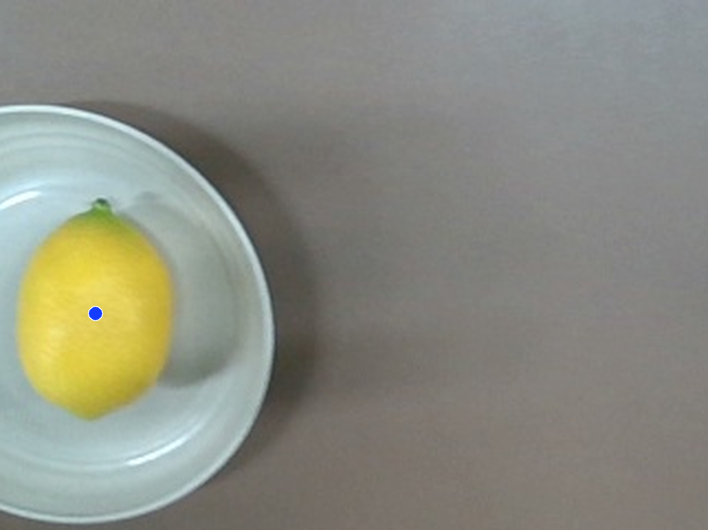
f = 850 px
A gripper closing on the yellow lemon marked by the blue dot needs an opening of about 6.1 cm.
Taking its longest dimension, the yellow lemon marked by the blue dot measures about 9.0 cm.
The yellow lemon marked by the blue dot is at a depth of 34.2 cm.
